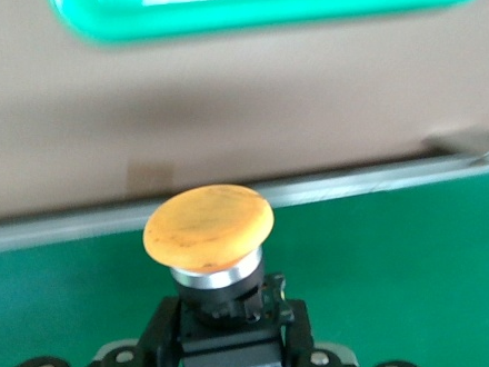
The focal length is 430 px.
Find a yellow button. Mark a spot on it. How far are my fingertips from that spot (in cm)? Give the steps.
Where the fingertips would meet: pixel (235, 325), depth ≈ 16.4 cm
Yellow button: pixel (208, 227), depth ≈ 13.0 cm
Ahead = object depth - fingertip depth = 13.0 - 16.4 = -3.4 cm
Right of the fingertips ≈ -0.6 cm
Down from the fingertips ≈ -4.2 cm
Distance = sqrt(ahead^2 + right^2 + down^2) = sqrt((-3.4)^2 + (-0.6)^2 + (-4.2)^2) = 5.4 cm
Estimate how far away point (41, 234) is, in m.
0.217
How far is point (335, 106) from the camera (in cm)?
27.9
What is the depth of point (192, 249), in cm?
12.4
